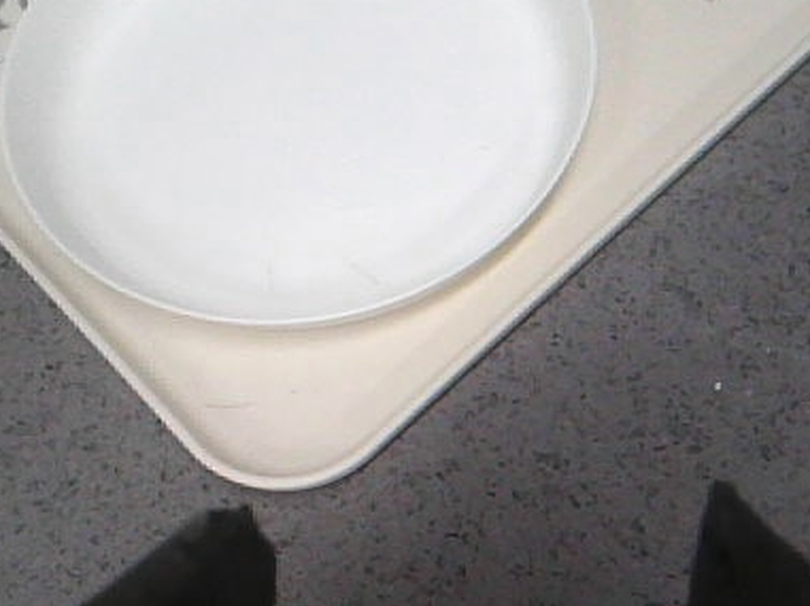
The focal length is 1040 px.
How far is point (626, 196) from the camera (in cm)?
32.0
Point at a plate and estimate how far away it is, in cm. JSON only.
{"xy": [292, 101], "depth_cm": 34.0}
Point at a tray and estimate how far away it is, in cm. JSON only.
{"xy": [281, 409], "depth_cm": 29.6}
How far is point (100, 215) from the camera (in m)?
0.321
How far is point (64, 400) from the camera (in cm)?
30.3
